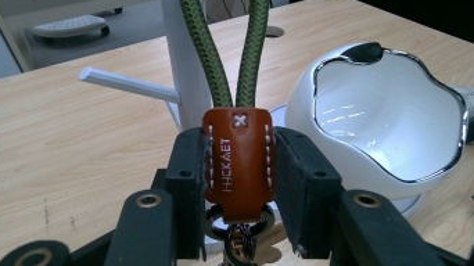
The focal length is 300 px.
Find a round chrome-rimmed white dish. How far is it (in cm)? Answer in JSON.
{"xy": [381, 117], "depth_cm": 26.1}
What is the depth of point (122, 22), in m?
1.995
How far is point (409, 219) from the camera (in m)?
0.259
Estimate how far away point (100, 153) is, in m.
0.327
